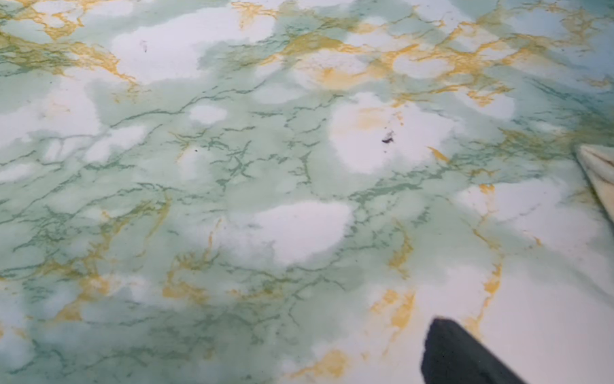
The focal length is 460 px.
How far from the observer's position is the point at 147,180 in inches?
7.55

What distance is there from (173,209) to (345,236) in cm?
7.0

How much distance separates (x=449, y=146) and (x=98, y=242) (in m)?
0.160

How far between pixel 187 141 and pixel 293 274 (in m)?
0.070

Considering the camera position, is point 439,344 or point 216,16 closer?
point 439,344

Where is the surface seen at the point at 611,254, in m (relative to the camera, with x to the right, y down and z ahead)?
(0.113, 0.019, 0.220)

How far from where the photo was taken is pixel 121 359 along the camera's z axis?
0.161m

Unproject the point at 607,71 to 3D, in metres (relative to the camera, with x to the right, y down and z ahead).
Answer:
(0.151, -0.062, 0.273)

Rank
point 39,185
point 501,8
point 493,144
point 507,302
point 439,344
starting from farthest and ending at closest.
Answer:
point 501,8
point 493,144
point 507,302
point 39,185
point 439,344

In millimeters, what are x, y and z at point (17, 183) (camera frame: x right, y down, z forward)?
(-123, -1, 178)

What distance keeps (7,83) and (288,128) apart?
143 mm

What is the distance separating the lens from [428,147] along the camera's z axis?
229mm

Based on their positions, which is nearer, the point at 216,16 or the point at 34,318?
the point at 34,318

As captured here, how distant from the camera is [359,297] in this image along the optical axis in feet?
0.623

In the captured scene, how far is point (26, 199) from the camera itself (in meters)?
0.176

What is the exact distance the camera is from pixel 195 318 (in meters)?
0.172

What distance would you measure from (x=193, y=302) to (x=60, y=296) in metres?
0.049

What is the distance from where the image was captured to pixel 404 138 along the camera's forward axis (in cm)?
22.8

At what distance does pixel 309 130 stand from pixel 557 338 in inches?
4.40

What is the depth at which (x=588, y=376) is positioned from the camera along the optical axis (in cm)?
19.5

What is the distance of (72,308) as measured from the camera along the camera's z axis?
16.3 cm

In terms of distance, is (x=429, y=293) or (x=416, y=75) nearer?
(x=429, y=293)

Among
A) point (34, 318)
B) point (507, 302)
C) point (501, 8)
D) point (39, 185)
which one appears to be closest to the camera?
point (34, 318)
